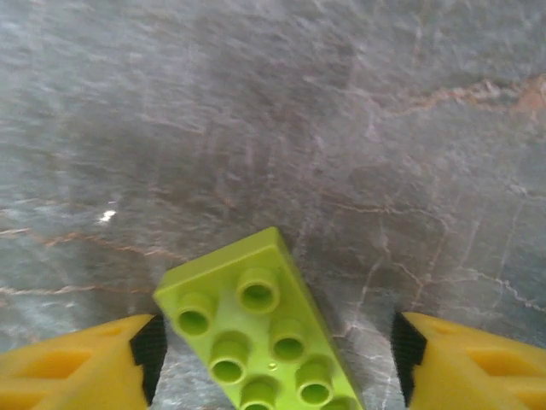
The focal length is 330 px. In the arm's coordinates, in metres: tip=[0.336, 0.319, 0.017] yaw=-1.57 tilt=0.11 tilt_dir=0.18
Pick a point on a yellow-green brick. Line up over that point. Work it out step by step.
Yellow-green brick: at (257, 341)
Going straight down, the gripper lands at: (277, 327)
Gap right in the image ~ -0.005 m
Gap up in the image ~ 0.004 m
Image right, in the arm's axes = (cos(yaw), sin(yaw)) = (cos(-1.57), sin(-1.57)) = (0.001, -1.000)
Image up, in the arm's axes = (-sin(yaw), cos(yaw)) = (1.000, 0.001)
Move = gap right * image right + gap up * image up = -0.005 * (0.001, -1.000) + 0.004 * (1.000, 0.001) = (0.004, 0.005) m
Goal = tip + move = (0.336, 0.319) + (0.004, 0.005) = (0.340, 0.324) m
Distance to move = sqrt(0.004**2 + 0.005**2) = 0.006 m
Lined up before the move (within 0.02 m)? 0.006 < 0.02, so yes
